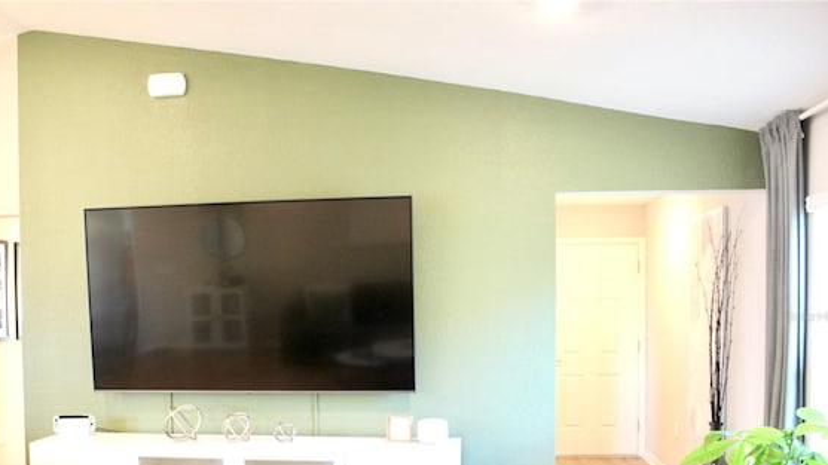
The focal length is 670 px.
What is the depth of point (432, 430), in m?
3.348
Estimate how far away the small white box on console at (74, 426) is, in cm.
365.4
